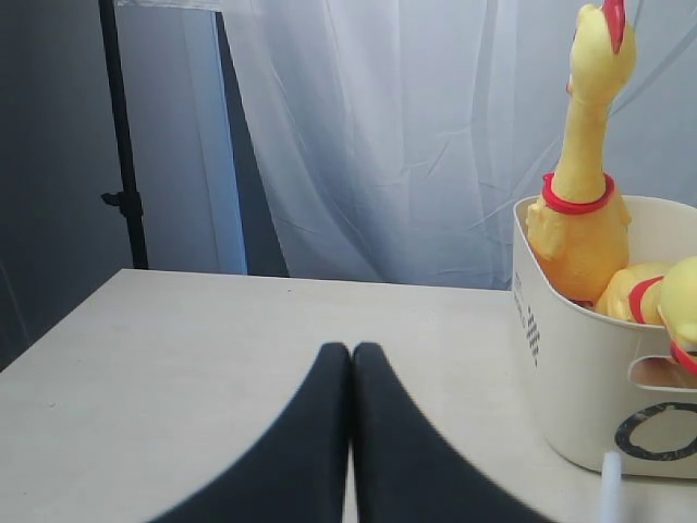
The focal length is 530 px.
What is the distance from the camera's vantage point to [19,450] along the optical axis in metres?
0.448

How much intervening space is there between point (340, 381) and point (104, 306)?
0.633 m

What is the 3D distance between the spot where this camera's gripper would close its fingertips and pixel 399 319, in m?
0.498

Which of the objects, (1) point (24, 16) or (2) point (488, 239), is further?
(1) point (24, 16)

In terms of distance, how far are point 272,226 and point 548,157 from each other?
527mm

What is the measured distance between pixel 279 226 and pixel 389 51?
16.09 inches

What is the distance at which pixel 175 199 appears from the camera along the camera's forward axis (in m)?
1.149

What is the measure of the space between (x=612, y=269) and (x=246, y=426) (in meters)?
0.337

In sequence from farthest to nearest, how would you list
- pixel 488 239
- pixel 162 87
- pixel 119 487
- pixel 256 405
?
pixel 162 87, pixel 488 239, pixel 256 405, pixel 119 487

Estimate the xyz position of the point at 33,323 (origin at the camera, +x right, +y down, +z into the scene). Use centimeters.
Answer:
(-80.6, 22.2, 139.0)

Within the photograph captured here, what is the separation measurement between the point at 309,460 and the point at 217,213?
108.9 centimetres

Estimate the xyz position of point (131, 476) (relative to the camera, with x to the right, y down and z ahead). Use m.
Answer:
(-0.168, 0.187, 0.421)

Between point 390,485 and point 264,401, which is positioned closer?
point 390,485

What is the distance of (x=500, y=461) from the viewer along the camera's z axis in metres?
0.427

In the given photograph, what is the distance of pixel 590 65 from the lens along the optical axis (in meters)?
0.335

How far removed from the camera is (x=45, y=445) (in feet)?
1.489

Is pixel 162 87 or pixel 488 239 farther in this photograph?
pixel 162 87

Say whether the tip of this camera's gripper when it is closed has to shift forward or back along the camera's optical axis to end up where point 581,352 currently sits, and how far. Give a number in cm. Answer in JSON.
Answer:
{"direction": "forward", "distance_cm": 25.5}

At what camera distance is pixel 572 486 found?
1.330 feet

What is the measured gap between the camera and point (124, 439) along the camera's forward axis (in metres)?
0.457

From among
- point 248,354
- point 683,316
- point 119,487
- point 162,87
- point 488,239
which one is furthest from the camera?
point 162,87

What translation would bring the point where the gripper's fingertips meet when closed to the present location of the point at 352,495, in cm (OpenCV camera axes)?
(0.2, 15.7, 27.4)

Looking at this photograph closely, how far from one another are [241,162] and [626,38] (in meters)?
0.770

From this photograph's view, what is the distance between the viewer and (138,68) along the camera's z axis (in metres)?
1.026

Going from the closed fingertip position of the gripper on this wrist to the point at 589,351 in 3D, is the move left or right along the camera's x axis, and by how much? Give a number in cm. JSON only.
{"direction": "right", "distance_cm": 16.4}

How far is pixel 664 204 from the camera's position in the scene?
54.0 cm

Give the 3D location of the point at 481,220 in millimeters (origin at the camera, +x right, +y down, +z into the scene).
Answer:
(199, -24, 790)
